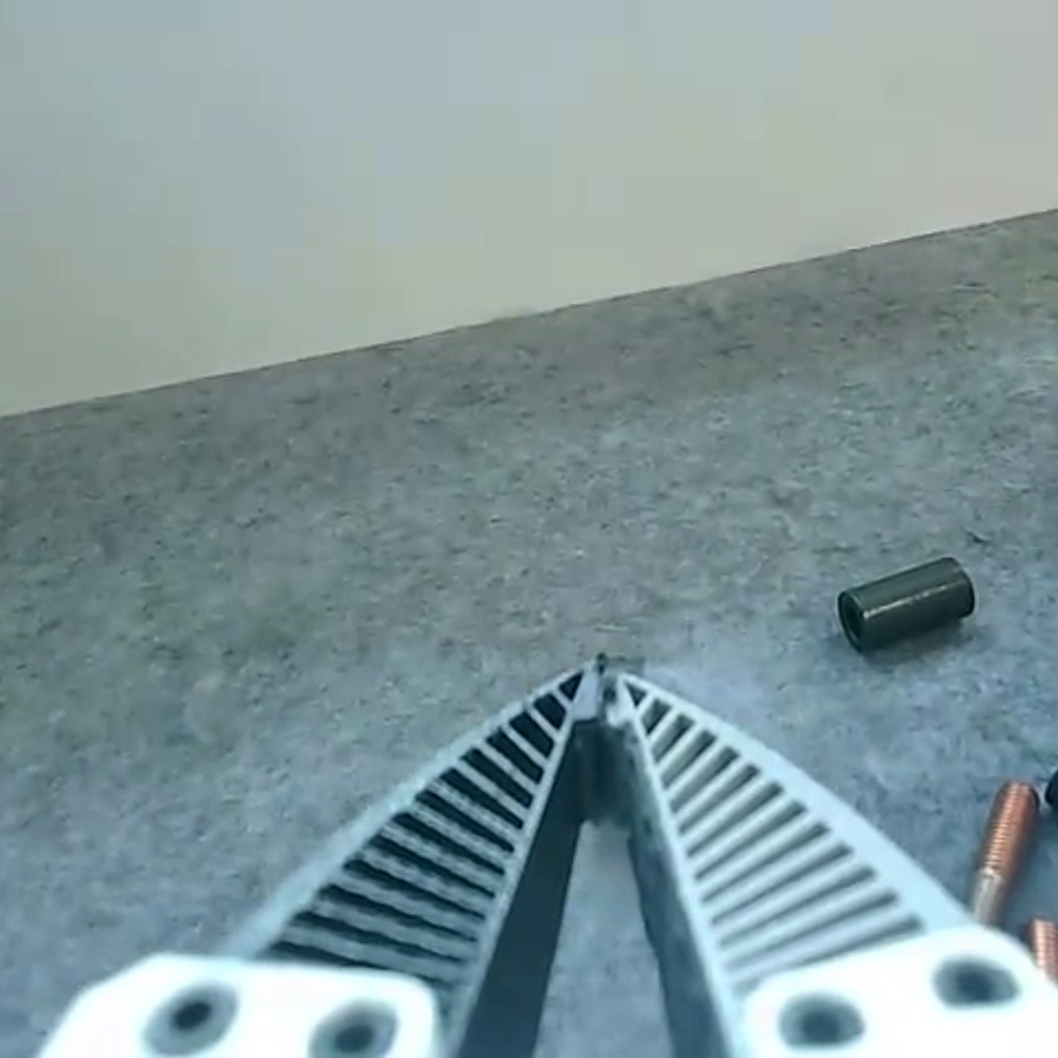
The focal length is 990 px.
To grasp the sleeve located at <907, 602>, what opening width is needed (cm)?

around 1.7 cm

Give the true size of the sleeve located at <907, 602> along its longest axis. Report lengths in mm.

around 37 mm

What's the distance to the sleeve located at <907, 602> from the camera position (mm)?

around 274 mm

